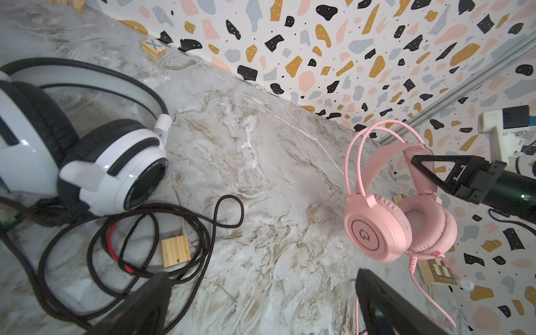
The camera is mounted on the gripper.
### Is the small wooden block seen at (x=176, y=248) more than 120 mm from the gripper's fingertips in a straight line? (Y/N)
Y

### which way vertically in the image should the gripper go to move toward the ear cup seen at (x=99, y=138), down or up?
up

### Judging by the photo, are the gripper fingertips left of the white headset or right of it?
right

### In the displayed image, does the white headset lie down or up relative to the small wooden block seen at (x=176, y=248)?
up

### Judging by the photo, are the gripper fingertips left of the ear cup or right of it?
right

